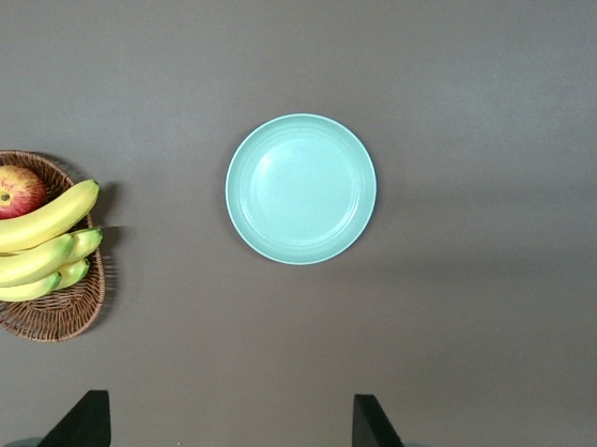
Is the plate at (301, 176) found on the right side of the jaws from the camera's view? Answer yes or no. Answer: yes
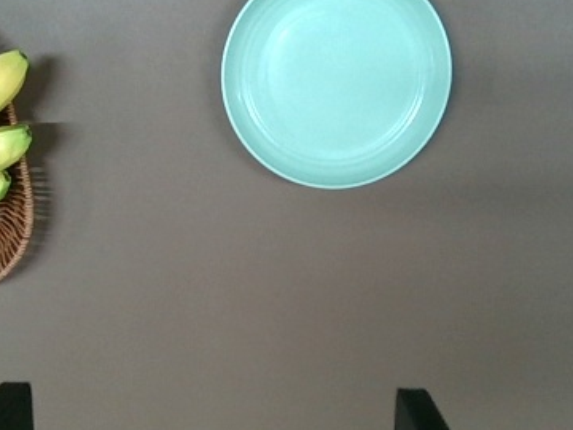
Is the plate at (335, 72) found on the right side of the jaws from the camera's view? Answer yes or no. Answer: yes
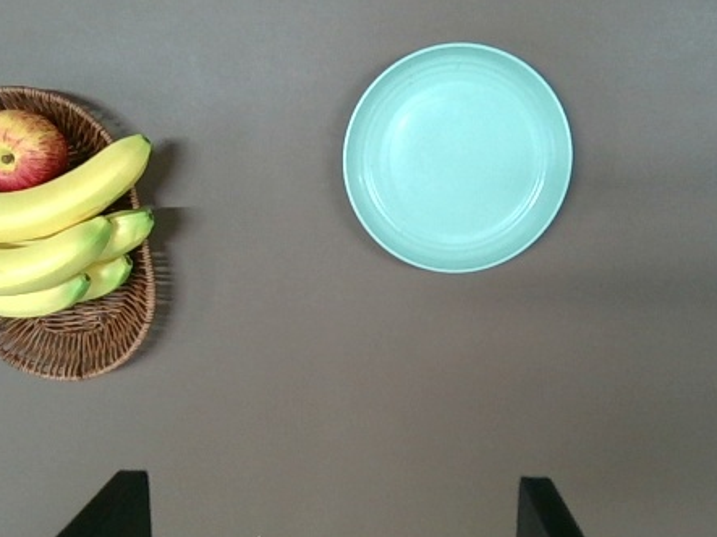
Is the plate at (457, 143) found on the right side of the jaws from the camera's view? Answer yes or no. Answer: yes
